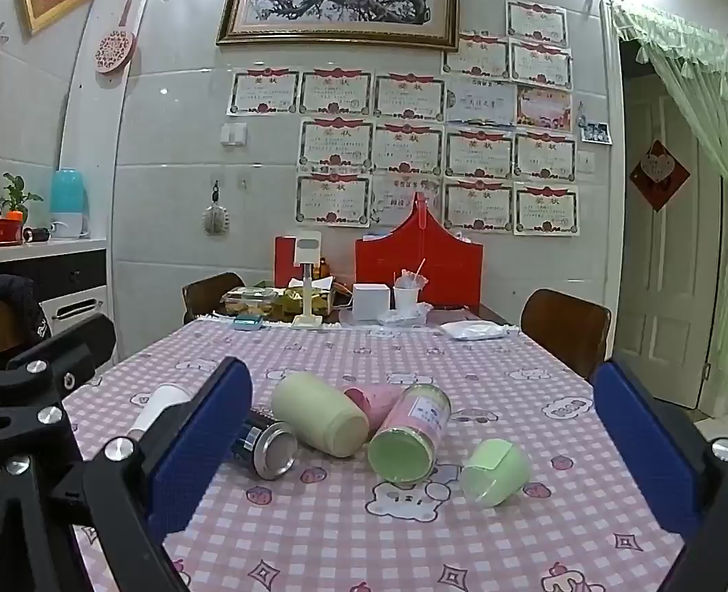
I'd like the distance from the camera to pixel column 322, row 393. Tell me briefly.
47 cm.
Pixel column 143, row 25 — depth? Tell me briefly.
Roughly 140 cm.
Pixel column 576, row 53 is how far from pixel column 713, row 213? Tell me briefly.
roughly 117 cm
Quick one: pixel column 501, row 209 nearer the lens than pixel column 302, row 531? Return a boolean.
False
